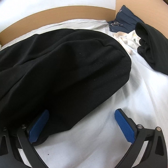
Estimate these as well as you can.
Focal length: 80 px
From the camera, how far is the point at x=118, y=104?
12.0 centimeters

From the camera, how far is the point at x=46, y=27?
55.2 centimeters

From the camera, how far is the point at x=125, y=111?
11.2 centimeters

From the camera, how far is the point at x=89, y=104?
10.1 centimeters

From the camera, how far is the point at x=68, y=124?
9.4 centimeters

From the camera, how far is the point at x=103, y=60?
10.0 centimeters

